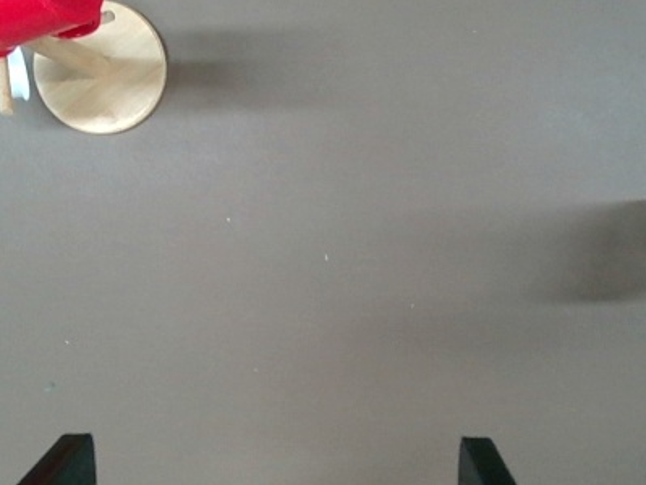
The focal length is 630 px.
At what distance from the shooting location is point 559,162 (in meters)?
0.614

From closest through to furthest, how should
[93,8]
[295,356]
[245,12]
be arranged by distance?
[93,8]
[245,12]
[295,356]

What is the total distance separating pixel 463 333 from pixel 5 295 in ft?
1.513

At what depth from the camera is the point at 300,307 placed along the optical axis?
62.8 centimetres

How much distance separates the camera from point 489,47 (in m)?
0.600

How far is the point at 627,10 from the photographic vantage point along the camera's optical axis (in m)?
0.598

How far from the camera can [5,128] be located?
1.981 ft

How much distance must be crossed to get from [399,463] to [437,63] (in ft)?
1.324

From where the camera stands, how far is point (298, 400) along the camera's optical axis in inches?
25.16

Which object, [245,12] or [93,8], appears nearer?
[93,8]

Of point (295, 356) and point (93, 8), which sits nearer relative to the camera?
point (93, 8)

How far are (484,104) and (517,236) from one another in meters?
0.134

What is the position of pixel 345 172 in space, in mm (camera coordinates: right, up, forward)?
(22, 69, 613)

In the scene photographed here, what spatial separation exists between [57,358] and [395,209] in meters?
0.372

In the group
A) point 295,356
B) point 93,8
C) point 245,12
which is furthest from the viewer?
point 295,356

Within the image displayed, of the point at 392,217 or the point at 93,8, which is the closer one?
the point at 93,8

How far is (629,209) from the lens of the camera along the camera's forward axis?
0.620 meters

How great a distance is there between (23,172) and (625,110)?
59.1cm

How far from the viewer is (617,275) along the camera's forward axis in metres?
0.628

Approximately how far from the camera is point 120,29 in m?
0.582

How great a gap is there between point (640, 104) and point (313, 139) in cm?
32.0

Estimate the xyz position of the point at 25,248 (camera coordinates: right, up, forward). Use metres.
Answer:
(-0.296, -0.006, 0.618)

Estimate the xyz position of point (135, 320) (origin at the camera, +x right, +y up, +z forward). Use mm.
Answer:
(-189, -79, 627)
